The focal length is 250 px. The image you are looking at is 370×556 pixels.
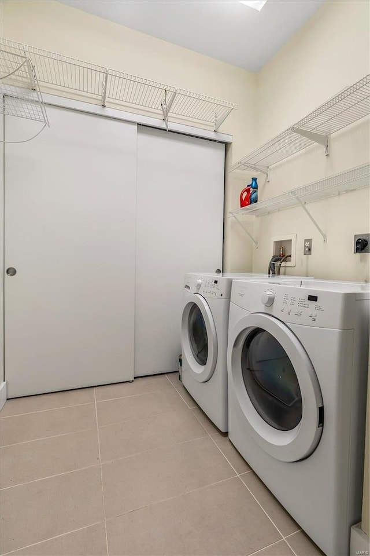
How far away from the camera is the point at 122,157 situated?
6.38ft

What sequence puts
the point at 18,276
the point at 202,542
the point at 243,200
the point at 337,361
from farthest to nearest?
the point at 243,200 > the point at 18,276 > the point at 202,542 > the point at 337,361

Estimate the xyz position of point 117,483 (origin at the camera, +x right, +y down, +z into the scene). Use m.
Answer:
(-0.30, 0.92, 1.10)

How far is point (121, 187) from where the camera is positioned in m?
1.96

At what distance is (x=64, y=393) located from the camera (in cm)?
186

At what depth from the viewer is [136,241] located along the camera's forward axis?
2070 millimetres

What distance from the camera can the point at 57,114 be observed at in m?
1.76

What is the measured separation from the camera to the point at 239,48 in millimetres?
2096

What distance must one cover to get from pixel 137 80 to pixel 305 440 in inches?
91.9

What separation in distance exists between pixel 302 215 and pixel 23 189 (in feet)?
6.59

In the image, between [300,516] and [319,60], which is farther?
[319,60]

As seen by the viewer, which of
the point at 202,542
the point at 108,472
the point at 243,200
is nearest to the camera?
the point at 202,542

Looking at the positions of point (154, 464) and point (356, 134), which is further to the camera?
point (356, 134)

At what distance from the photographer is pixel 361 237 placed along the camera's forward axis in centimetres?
140

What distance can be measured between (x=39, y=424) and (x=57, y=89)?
2.26 meters

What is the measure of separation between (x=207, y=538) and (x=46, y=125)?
95.0 inches

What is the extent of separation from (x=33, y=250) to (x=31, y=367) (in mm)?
849

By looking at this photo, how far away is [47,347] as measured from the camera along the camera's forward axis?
1826 mm

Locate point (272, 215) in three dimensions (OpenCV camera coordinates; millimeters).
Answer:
(765, -548, 2150)

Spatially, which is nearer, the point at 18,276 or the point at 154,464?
the point at 154,464

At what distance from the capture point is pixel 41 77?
1738 mm

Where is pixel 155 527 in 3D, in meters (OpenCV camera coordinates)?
(-0.11, 0.93, 0.92)

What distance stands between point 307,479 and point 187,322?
1.12 metres
